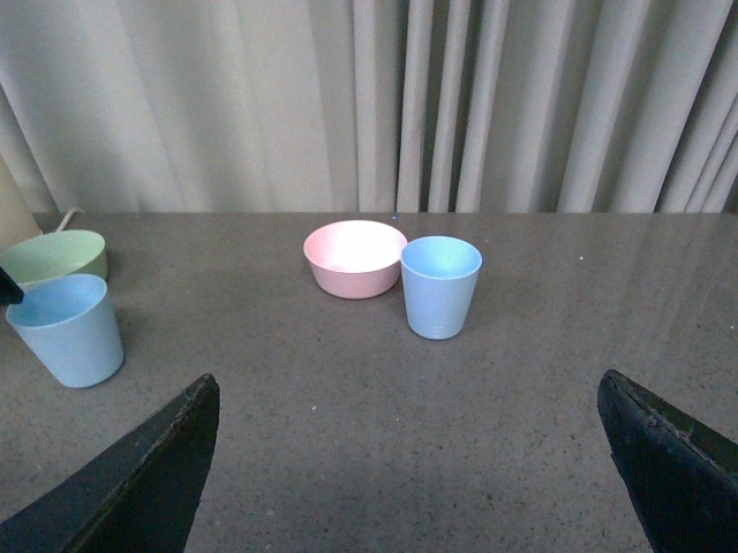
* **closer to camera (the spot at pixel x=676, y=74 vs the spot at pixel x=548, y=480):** the spot at pixel x=548, y=480
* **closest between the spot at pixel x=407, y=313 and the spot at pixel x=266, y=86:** the spot at pixel x=407, y=313
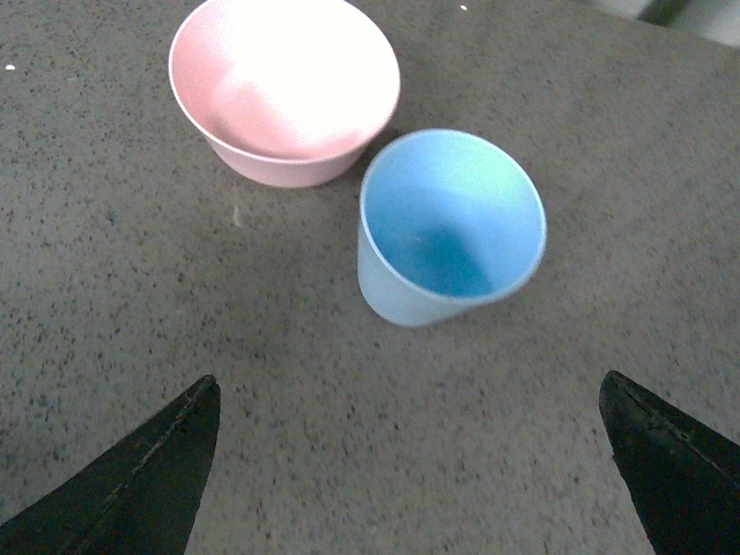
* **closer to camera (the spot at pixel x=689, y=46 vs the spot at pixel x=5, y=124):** the spot at pixel x=5, y=124
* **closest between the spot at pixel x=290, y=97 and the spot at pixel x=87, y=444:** the spot at pixel x=87, y=444
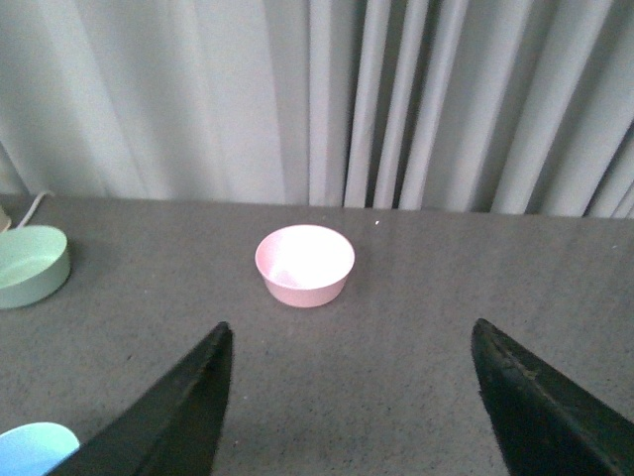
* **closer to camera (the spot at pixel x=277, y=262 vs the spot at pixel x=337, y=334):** the spot at pixel x=337, y=334
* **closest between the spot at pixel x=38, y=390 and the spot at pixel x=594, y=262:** the spot at pixel x=38, y=390
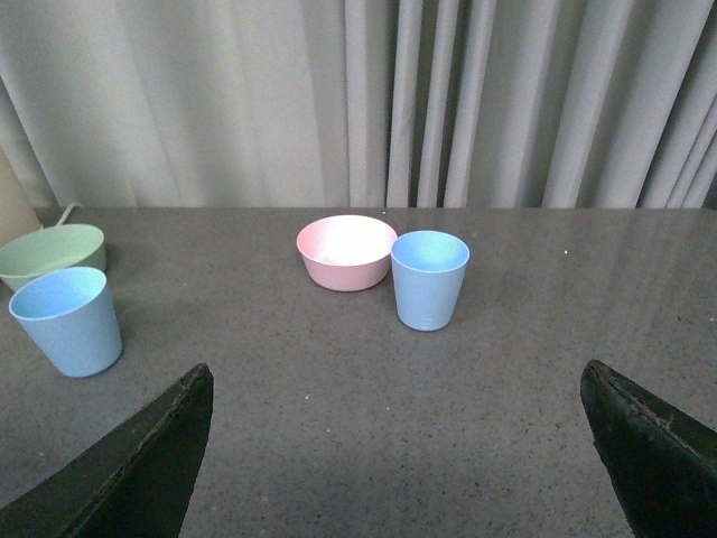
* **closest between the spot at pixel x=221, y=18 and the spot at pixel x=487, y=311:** the spot at pixel x=487, y=311
